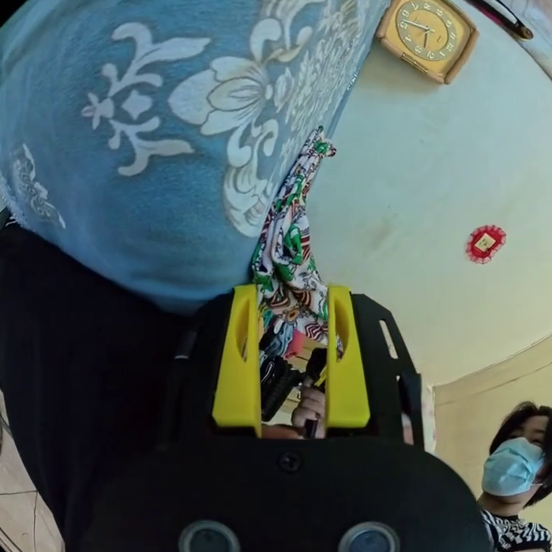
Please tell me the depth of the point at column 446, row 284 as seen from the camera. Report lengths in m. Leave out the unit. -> 1.332
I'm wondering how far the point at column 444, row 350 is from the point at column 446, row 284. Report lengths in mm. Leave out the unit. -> 1137
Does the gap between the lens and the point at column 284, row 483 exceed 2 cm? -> yes
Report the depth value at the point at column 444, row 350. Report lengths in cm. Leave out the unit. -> 191.7
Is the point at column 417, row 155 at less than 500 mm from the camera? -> no
